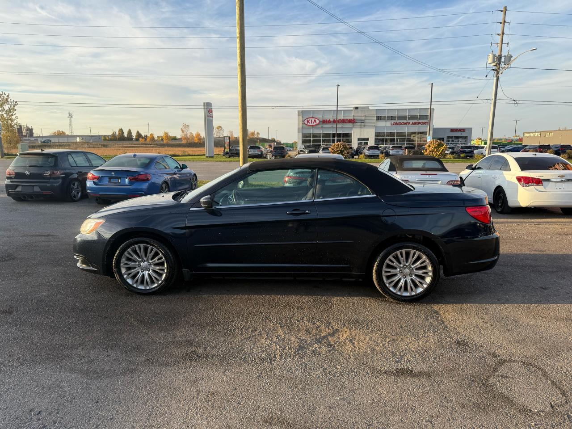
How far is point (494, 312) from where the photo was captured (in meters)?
3.96

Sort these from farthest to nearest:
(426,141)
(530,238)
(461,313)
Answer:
(426,141), (530,238), (461,313)

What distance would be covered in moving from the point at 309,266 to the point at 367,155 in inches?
1699

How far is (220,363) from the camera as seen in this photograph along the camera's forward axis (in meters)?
3.04

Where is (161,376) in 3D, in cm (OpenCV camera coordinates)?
(-95, 123, 287)

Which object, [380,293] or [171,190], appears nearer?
[380,293]

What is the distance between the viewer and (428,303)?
4.21 metres

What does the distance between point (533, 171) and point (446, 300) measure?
615 centimetres

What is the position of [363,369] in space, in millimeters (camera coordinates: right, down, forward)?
(602, 1213, 2949)

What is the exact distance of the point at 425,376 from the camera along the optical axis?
2.85m

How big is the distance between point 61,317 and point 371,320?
314 cm

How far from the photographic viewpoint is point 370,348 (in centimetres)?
325

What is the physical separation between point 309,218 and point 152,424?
246 cm

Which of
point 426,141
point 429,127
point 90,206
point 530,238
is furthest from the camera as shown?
point 426,141

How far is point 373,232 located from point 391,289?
0.68 meters

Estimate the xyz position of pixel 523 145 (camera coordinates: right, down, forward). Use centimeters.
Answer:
(4033, -1170, 6400)

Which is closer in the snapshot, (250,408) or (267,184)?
(250,408)

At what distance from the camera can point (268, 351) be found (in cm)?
324

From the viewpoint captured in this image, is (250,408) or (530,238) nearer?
(250,408)

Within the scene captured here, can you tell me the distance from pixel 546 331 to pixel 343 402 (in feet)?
7.44

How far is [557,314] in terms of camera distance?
3891 mm

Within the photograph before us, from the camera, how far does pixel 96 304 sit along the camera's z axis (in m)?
4.14

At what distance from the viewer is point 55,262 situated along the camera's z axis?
18.4 feet
